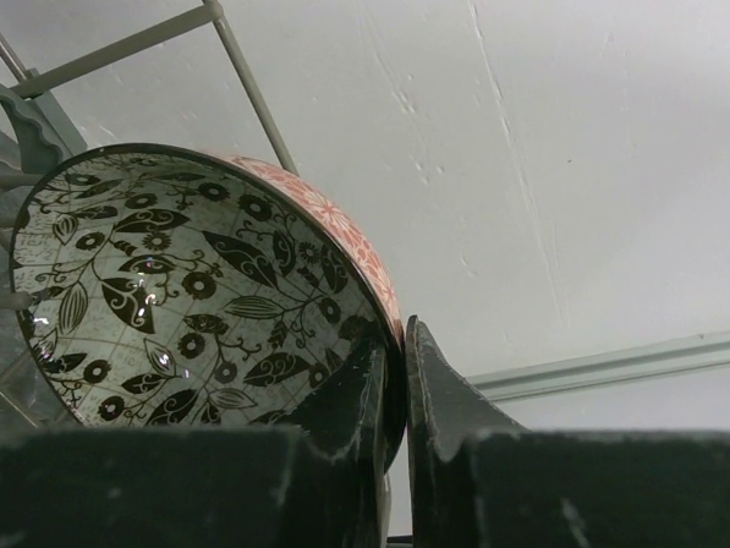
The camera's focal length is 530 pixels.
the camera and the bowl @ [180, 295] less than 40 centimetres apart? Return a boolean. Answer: true
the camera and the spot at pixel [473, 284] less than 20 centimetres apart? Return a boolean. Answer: false
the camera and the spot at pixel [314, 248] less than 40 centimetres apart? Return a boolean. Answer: true
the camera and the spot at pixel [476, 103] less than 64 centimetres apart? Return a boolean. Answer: true
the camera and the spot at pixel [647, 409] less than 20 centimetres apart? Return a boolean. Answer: false
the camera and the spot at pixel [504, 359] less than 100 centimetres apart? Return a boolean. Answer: true
